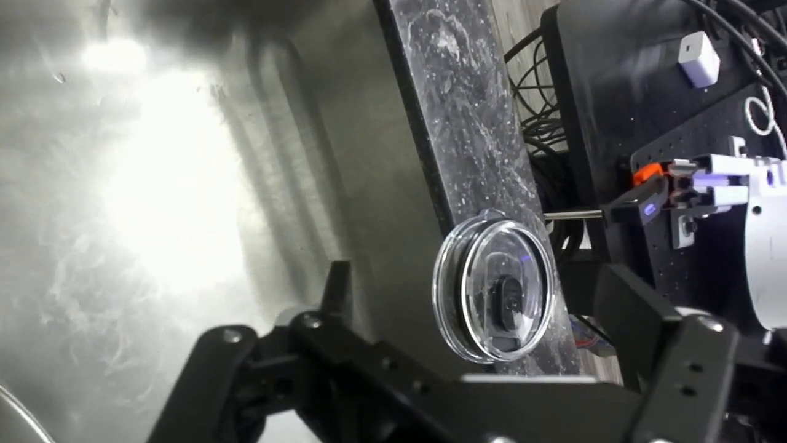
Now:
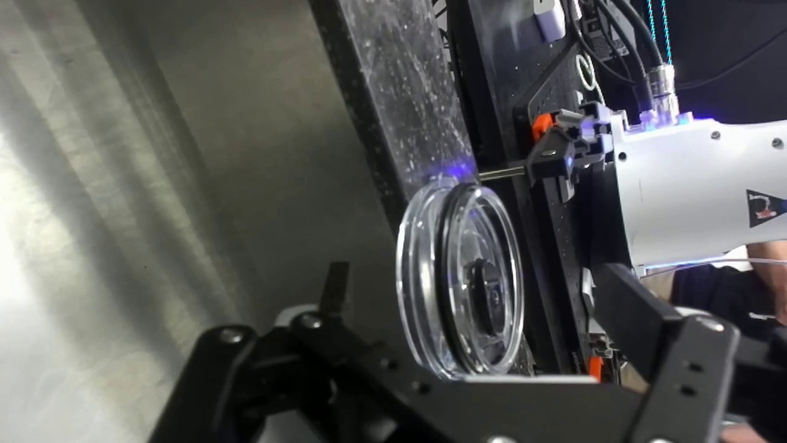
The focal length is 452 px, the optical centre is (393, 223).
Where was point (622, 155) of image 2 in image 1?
[757, 209]
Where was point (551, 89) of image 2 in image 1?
[681, 138]
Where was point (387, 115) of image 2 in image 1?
[445, 167]
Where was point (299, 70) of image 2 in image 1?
[395, 134]
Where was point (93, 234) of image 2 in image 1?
[274, 223]
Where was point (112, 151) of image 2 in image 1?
[291, 174]
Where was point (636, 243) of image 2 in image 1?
[761, 301]
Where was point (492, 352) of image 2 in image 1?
[507, 344]
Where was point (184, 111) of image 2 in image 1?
[334, 151]
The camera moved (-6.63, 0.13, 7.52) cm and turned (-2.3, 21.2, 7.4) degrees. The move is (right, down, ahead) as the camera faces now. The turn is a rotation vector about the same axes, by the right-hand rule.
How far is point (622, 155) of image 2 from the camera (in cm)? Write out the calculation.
In image 1: (757, 209)
Lens distortion: small
Without the rotation = (757, 209) rotated by (2.3, -21.2, -7.4) degrees = (533, 166)
Parallax in x = 533 − 622 = -89 px
Pixels from centre = 533 − 393 = 140 px
Depth = (focal length × move right − pixels from centre × move ahead) / parallax = (452 × (-6.63) − 140 × 7.52) / (-89) = (-2996.76 − 1052.8) / (-89) = -4049.56 / (-89) = 45.5 cm
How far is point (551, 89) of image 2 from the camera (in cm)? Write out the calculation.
In image 1: (681, 138)
Lens distortion: small
Without the rotation = (681, 138) rotated by (2.3, -21.2, -7.4) degrees = (473, 110)
Parallax in x = 473 − 551 = -78 px
Pixels from centre = 473 − 393 = 80 px
Depth = (focal length × move right − pixels from centre × move ahead) / parallax = (452 × (-6.63) − 80 × 7.52) / (-78) = (-2996.76 − 601.6) / (-78) = -3598.36 / (-78) = 46.1 cm
